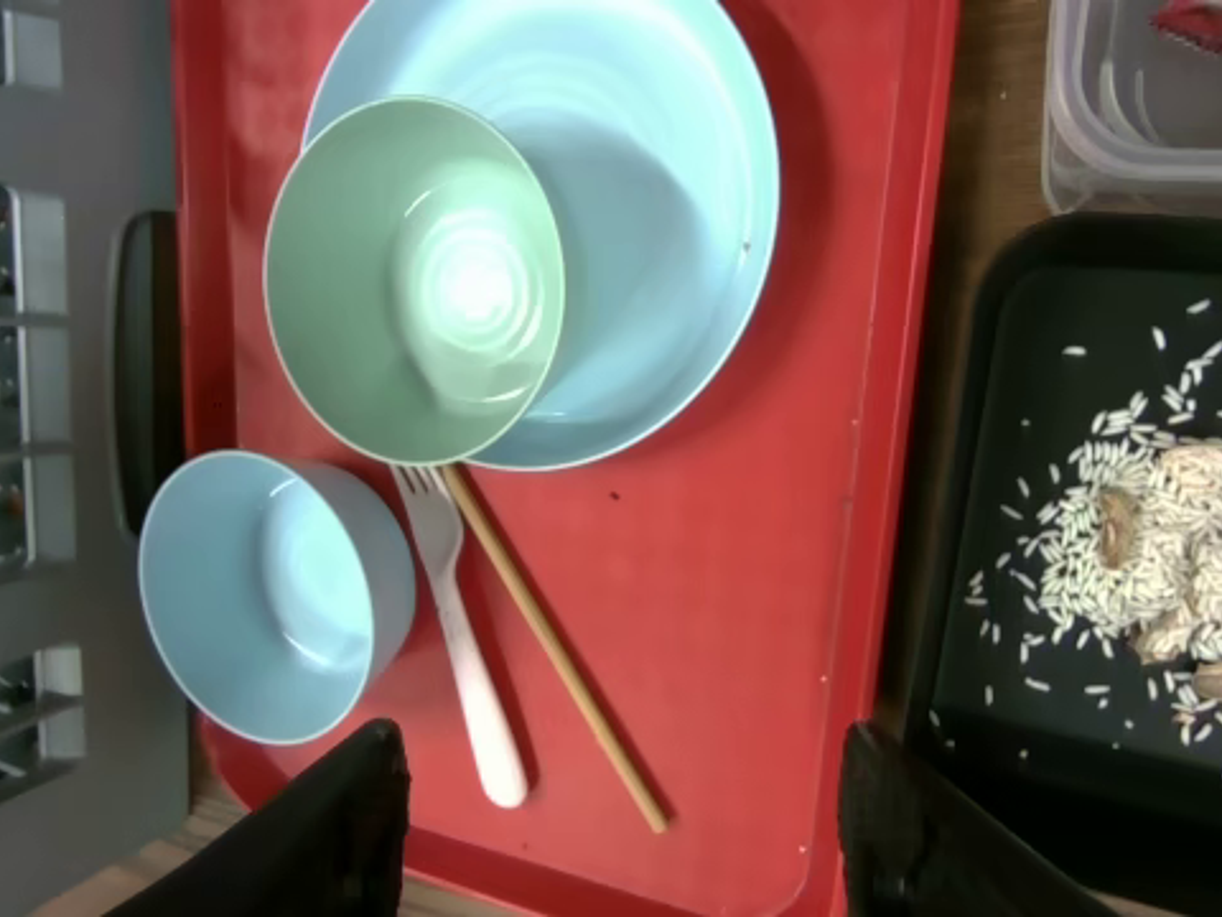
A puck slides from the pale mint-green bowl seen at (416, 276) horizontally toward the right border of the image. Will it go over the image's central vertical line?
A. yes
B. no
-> A.
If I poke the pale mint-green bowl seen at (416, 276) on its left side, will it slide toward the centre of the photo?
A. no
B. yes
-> B.
